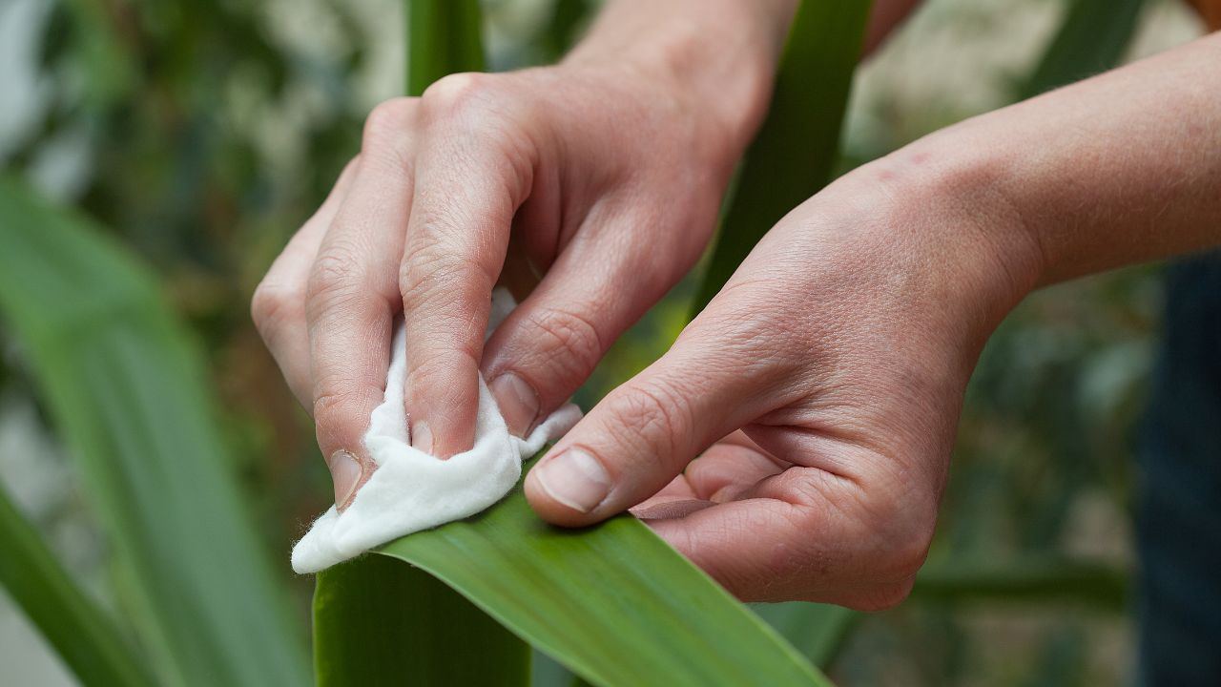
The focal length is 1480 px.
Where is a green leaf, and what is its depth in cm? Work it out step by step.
Location: (406, 632)
Opposite edges: (314, 608), (528, 661)
Size in the image = sqrt((528 - 314)^2 + (661 - 608)^2) = 220 px
Physical size ≈ 4.9 cm
Depth = focal length * physical size / size in the image = 1480 * 4.9 / 220 = 33.0 cm
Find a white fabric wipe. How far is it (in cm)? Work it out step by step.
Location: (424, 474)
Opposite edges: (295, 570), (570, 404)
Size in the image = sqrt((570 - 295)^2 + (570 - 404)^2) = 321 px
Physical size ≈ 6.9 cm
Depth = focal length * physical size / size in the image = 1480 * 6.9 / 321 = 31.8 cm
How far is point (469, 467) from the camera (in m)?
0.319
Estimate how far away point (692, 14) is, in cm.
45.4
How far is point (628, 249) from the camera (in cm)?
38.8
